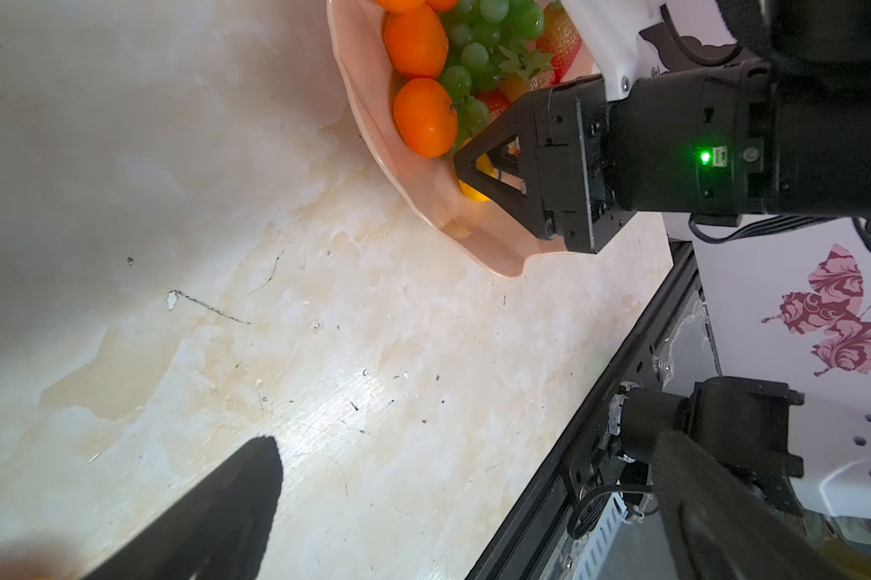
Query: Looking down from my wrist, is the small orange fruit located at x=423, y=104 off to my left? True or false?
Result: true
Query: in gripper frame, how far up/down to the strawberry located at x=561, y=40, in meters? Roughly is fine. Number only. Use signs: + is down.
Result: -0.08
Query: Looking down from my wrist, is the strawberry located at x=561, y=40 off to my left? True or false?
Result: false
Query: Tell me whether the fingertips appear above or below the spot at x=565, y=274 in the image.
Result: below
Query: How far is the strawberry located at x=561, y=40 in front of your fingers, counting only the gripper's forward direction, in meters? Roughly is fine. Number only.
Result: 0.24
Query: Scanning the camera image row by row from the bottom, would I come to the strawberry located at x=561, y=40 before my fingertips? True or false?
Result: false
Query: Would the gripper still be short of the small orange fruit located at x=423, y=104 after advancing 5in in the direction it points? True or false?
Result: true
